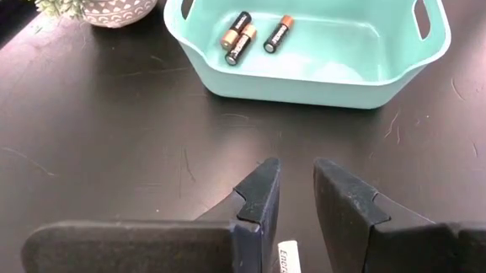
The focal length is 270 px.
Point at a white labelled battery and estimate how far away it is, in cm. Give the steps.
Location: (290, 256)
Edges: (278, 258), (298, 256)
Span in pixels = √((298 − 278)² + (258 − 256)²) = 20 px
Actual span ≈ 1.4 cm
Depth = focal length × actual span ÷ span in pixels = 270 × 1.4 ÷ 20 = 18.9 cm
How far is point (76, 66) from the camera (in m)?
0.267
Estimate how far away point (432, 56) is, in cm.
17.4
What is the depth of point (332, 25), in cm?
29.8
